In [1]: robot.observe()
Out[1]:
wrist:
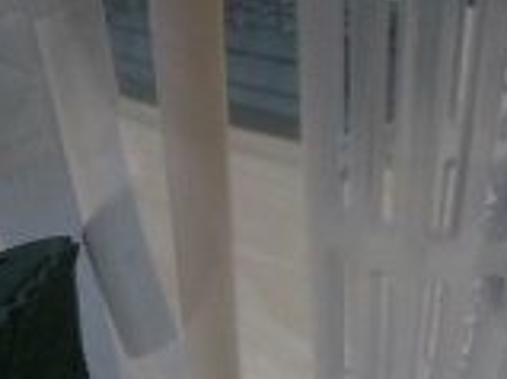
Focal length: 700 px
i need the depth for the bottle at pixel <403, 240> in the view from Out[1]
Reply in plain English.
4 inches from the camera.
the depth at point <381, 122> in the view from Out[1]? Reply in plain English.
The depth is 3 inches.
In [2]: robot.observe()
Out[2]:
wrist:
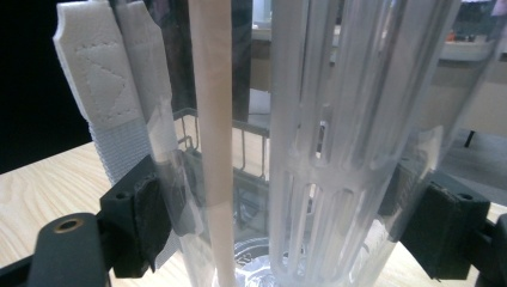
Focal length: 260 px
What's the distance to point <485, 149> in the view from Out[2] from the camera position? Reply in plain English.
70 inches from the camera.
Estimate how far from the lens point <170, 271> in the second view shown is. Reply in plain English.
9 inches from the camera.
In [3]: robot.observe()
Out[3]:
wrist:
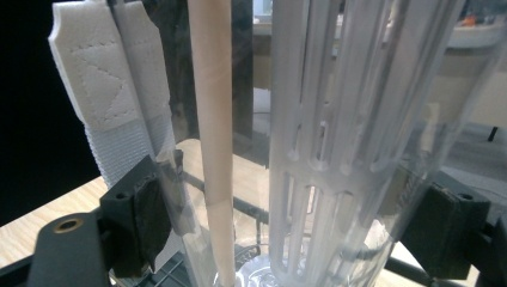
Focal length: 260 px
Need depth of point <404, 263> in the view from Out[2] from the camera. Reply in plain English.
About 10 inches from the camera.
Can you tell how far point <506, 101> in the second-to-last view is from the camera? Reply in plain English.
Estimated at 46 inches.
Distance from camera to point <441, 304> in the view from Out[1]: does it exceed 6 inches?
nope
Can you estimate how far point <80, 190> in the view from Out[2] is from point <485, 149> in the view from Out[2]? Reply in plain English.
I get 92 inches.
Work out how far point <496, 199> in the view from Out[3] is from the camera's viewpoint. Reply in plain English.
Close to 49 inches.
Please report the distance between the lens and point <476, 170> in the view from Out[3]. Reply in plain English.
The depth is 57 inches.
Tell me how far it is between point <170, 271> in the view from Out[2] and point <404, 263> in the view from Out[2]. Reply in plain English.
9 inches
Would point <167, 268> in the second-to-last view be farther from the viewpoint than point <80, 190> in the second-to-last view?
nope
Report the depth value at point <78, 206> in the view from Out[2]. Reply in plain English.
About 13 inches from the camera.
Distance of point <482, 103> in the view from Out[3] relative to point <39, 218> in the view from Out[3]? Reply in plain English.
About 62 inches.
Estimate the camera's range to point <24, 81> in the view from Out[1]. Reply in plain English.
Roughly 4 inches.
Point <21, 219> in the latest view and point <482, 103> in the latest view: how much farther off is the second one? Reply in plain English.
Something like 33 inches.
